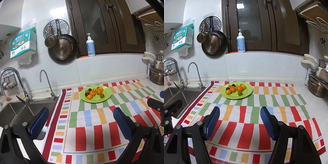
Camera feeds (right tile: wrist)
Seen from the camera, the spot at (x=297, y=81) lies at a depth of 58 centimeters.
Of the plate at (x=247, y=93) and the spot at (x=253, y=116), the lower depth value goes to the spot at (x=253, y=116).
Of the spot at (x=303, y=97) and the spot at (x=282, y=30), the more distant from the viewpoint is the spot at (x=282, y=30).
